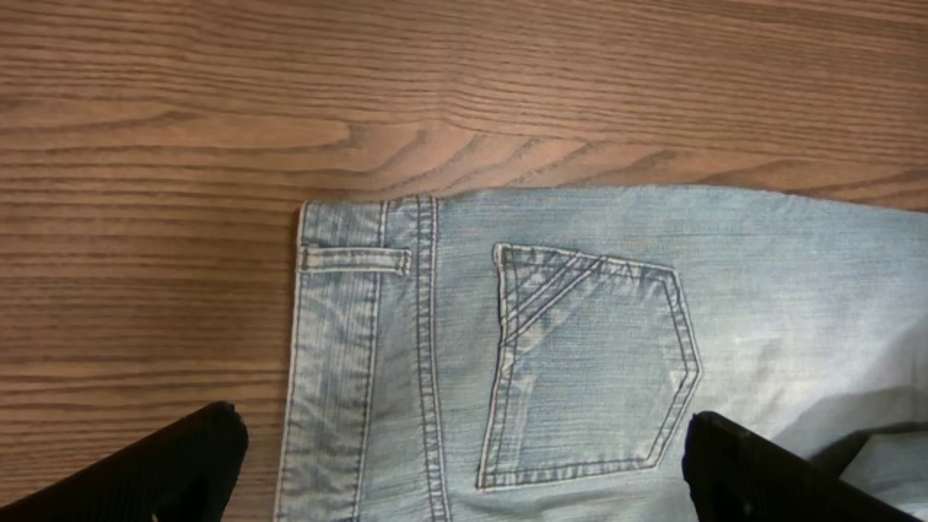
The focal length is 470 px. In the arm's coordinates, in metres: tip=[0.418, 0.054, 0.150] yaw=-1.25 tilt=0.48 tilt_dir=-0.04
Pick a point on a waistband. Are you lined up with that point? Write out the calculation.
Waistband: pixel (355, 261)
Spot straight below the gripper: (409, 323)
Offset right in the image ≈ -0.028 m
Offset up in the image ≈ 0.033 m
Image right, in the arm's axes = (cos(yaw), sin(yaw)) = (cos(-1.25), sin(-1.25)) = (0.315, -0.949)
Image up, in the arm's axes = (-sin(yaw), cos(yaw)) = (0.949, 0.315)
Move = offset right · image right + offset up · image up = -0.028 · (0.315, -0.949) + 0.033 · (0.949, 0.315) = (0.022, 0.037) m
Target = tip + move = (0.418, 0.054) + (0.022, 0.037) = (0.440, 0.091) m
Length of the move = √(0.022² + 0.037²) = 0.043 m
Lined up (within 0.02 m)? 0.043 ≥ 0.02, so no
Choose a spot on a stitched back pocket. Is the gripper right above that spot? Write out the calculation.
Stitched back pocket: pixel (589, 361)
Spot straight below the gripper: (409, 323)
Offset right in the image ≈ 0.102 m
Offset up in the image ≈ -0.023 m
Image right, in the arm's axes = (cos(yaw), sin(yaw)) = (cos(-1.25), sin(-1.25)) = (0.315, -0.949)
Image up, in the arm's axes = (-sin(yaw), cos(yaw)) = (0.949, 0.315)
Move = offset right · image right + offset up · image up = 0.102 · (0.315, -0.949) + (-0.023) · (0.949, 0.315) = (0.010, -0.104) m
Target = tip + move = (0.418, 0.054) + (0.010, -0.104) = (0.428, -0.050) m
Length of the move = √(0.010² + (-0.104)²) = 0.104 m
Lined up (within 0.02 m)? 0.104 ≥ 0.02, so no
